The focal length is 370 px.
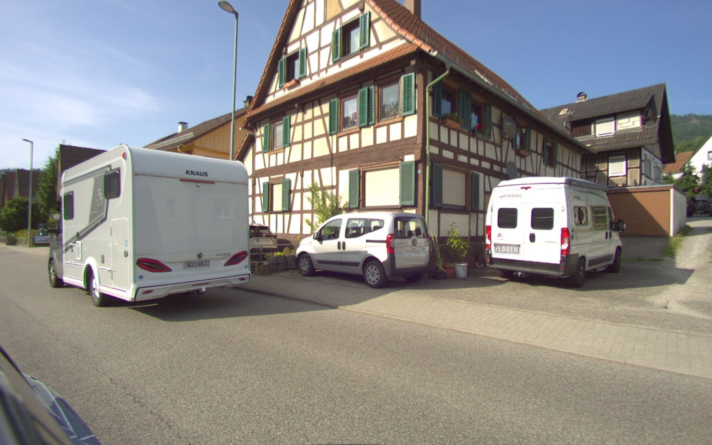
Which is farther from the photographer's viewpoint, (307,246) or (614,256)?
(614,256)

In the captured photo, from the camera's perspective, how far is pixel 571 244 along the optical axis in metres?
8.40

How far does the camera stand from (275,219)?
667cm

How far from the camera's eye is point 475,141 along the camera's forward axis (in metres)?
12.4

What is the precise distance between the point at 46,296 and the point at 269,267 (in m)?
6.08

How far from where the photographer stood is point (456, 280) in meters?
10.2

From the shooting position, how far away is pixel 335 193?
12.5 meters

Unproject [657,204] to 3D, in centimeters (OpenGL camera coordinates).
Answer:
(1467, 78, -1769)

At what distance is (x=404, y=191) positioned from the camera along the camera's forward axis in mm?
10330

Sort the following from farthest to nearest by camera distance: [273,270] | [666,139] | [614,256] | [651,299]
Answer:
[666,139] → [614,256] → [651,299] → [273,270]

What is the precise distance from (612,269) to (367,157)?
8.06m

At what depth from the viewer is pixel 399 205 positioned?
1042 centimetres

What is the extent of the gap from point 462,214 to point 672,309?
5.68 metres

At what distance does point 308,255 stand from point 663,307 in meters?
7.60

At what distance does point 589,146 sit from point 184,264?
23.4 meters

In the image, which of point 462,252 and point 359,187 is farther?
point 359,187

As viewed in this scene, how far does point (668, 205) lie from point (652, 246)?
3.13 meters

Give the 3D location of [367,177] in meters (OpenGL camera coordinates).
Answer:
(0.53, 1.33, -11.51)

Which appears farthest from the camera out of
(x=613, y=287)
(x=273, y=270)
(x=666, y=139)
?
(x=666, y=139)

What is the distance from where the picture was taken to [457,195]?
11.5 m

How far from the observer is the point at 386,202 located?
36.0 feet

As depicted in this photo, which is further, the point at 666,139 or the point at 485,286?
the point at 666,139

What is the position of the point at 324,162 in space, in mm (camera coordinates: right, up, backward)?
(-908, 1993, -12950)
